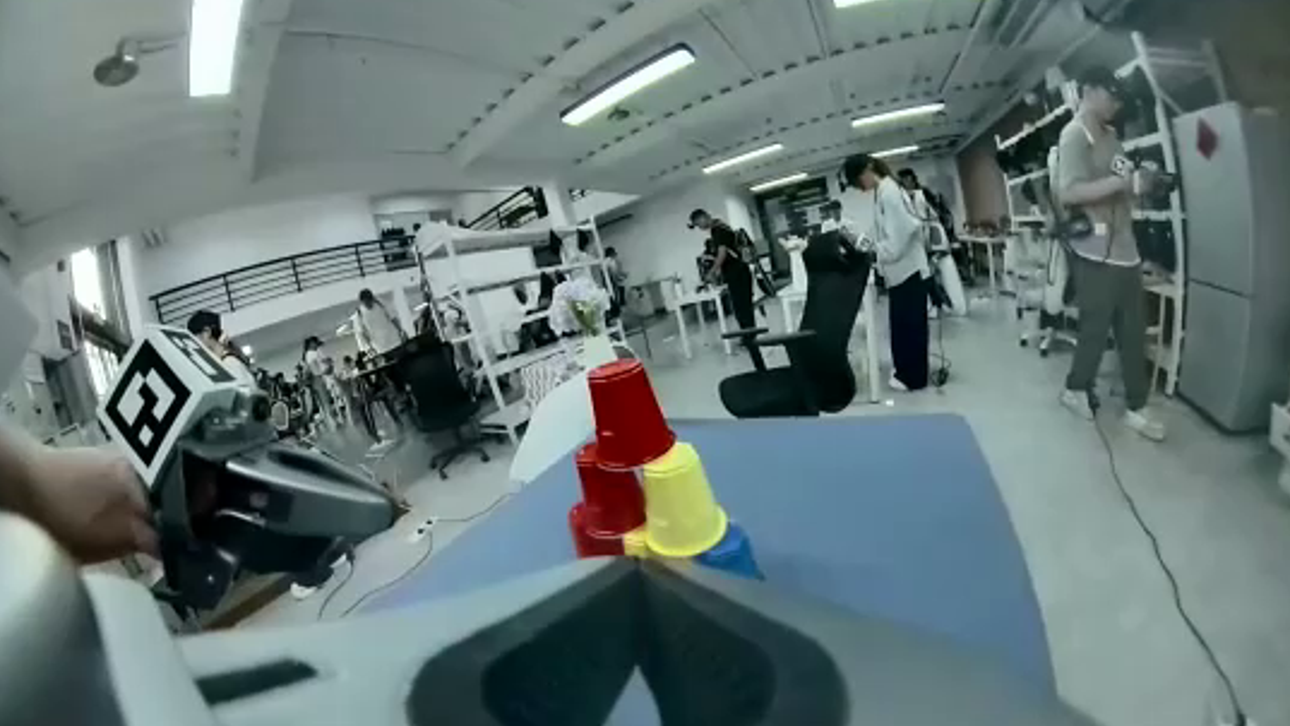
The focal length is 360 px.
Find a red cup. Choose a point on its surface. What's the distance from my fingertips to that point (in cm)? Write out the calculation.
Where the fingertips would meet: pixel (620, 556), depth ~ 10.7 cm
Red cup: pixel (632, 431), depth ~ 28.6 cm
Ahead = object depth - fingertip depth = 28.6 - 10.7 = 17.9 cm
Right of the fingertips ~ -0.1 cm
Down from the fingertips ~ -1.7 cm
Distance = sqrt(ahead**2 + right**2 + down**2) = sqrt(17.9**2 + (-0.1)**2 + (-1.7)**2) = 18.0 cm
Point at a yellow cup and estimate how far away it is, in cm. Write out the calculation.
Pixel: (688, 522)
Edge pixels: (647, 516), (709, 488)
Apparent span = sqrt((709 - 647)**2 + (516 - 488)**2) = 68 px
True span ~ 5.5 cm
Distance from the camera = focal length * true span / apparent span = 360 * 5.5 / 68 = 29.1 cm
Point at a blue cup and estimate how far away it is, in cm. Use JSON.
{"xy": [729, 556], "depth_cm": 27.3}
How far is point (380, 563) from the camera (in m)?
1.693
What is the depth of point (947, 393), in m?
1.944
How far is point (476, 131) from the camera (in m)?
2.765
